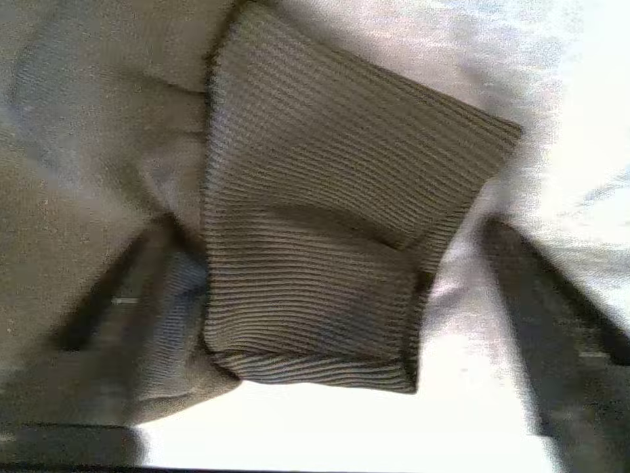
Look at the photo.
Input: How far off is point 285,140 from whoever took this picture, in inches? A rough figure will do. Return JSON.
Output: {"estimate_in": 4}
Input: How far off is point 621,293 from whoever took this picture, in inches? A rough figure will do. Return JSON.
Output: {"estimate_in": 5}
Input: How far off is point 268,184 from whoever took this picture, in inches? A rough figure will do. Return JSON.
Output: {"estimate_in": 4}
Input: How far off is point 300,173 from whoever took this picture, in inches? A rough figure will do. Return JSON.
Output: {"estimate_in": 4}
Input: How far off is point 489,373 from whoever took this picture, in inches? A rough figure will do. Return JSON.
Output: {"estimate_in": 5}
Input: How far off is point 629,364 from whoever took this picture, in inches? A rough figure will do. Return JSON.
Output: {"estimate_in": 3}
Input: Point 228,188 — depth, in inches? A rough figure will do. Return JSON.
Output: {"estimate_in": 4}
